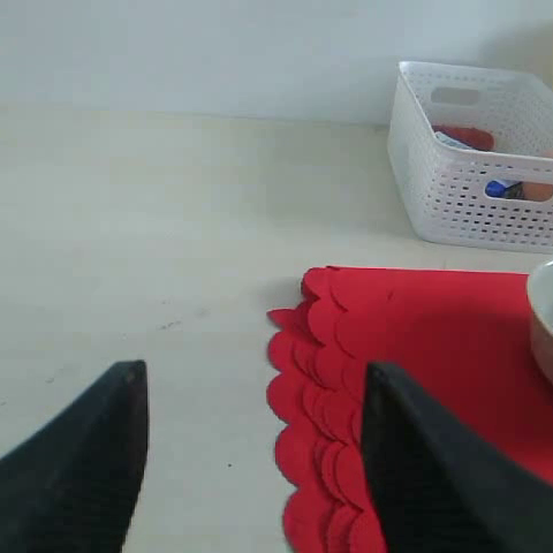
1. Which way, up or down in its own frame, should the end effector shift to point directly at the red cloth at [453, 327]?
Shift down.
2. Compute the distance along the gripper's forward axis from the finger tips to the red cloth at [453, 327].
Roughly 10 inches ahead of the tips.
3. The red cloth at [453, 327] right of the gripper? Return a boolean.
true
